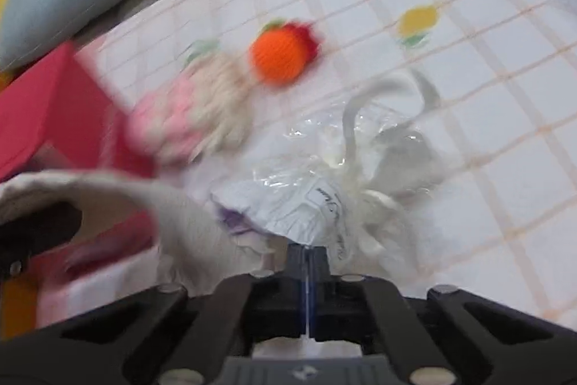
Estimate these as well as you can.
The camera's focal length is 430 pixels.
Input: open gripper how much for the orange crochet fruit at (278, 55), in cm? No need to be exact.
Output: 6 cm
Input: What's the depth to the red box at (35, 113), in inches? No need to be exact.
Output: 9 in
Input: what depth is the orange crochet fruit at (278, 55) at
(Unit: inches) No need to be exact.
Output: 12 in
